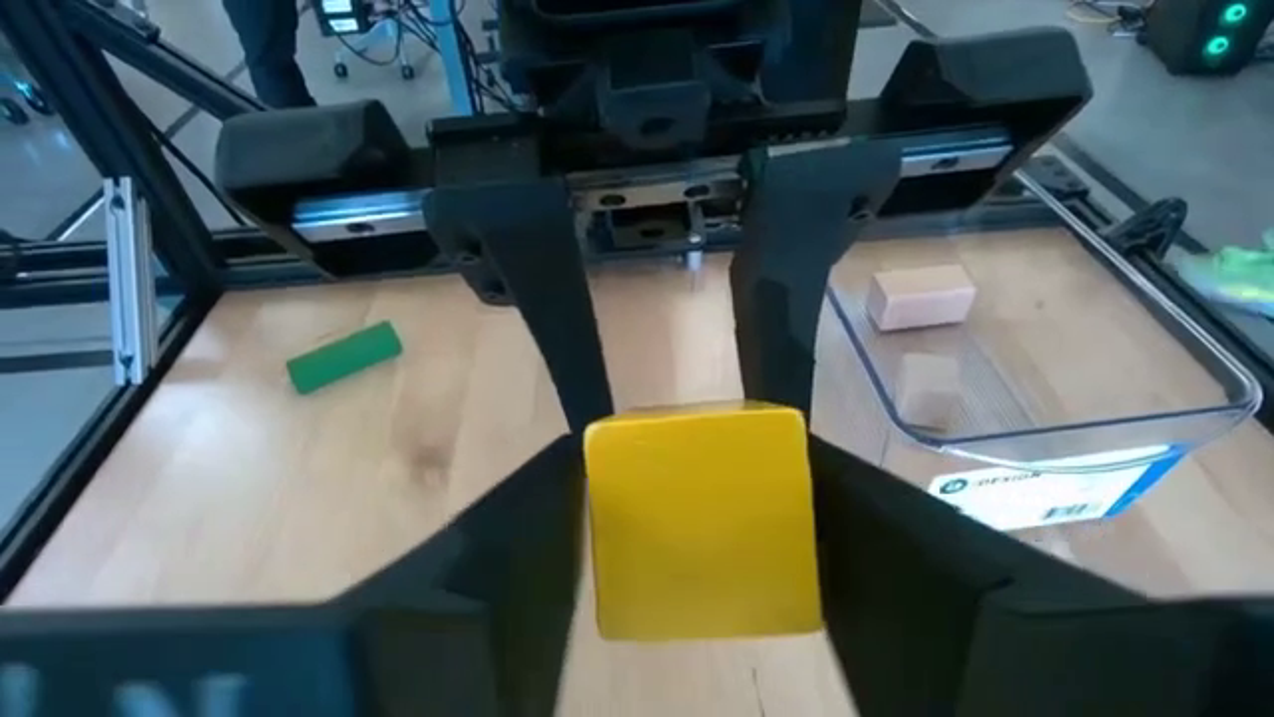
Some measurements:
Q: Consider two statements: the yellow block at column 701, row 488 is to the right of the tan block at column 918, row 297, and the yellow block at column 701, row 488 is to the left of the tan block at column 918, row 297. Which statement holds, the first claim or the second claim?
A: The second claim
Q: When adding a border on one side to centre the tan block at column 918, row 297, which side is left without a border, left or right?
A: Left
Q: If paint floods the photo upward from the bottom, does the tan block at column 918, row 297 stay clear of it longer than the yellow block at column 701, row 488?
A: Yes
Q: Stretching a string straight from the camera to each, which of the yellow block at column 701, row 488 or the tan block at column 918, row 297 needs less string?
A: The yellow block
